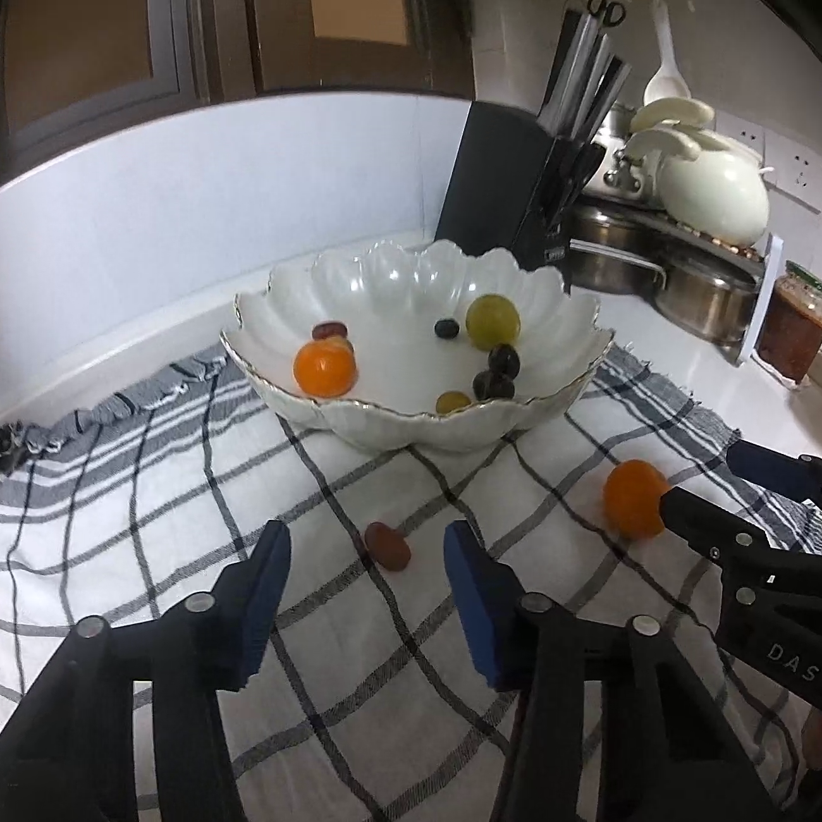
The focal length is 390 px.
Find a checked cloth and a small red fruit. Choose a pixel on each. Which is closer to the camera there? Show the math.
Checked cloth: pixel (117, 505), depth ≈ 22.5 cm
Small red fruit: pixel (387, 546), depth ≈ 18.5 cm
Comparison: 18.5 < 22.5
Closer to the camera: small red fruit
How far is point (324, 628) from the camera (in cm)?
16.3
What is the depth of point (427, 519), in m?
0.205
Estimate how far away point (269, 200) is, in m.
0.333
